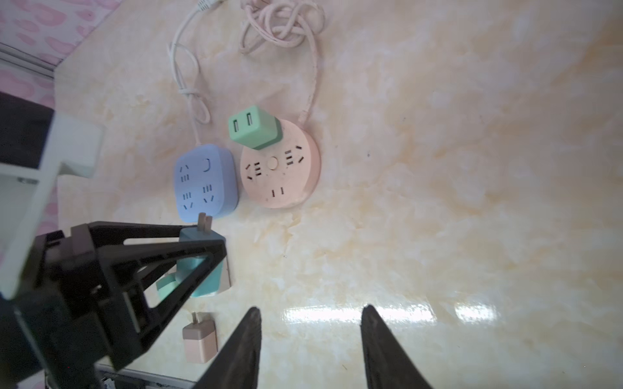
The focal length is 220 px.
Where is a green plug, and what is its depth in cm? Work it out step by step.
Position in the image: (254, 126)
Opposite edges: (231, 138), (276, 118)
Span in pixels = √((276 - 231)² + (138 - 118)²) = 49 px
Actual span ≈ 5.3 cm
Depth = focal length · actual span / span in pixels = 220 · 5.3 / 49 = 23.8 cm
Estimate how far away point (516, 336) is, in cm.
18.7
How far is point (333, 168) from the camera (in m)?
0.26
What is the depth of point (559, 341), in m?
0.18
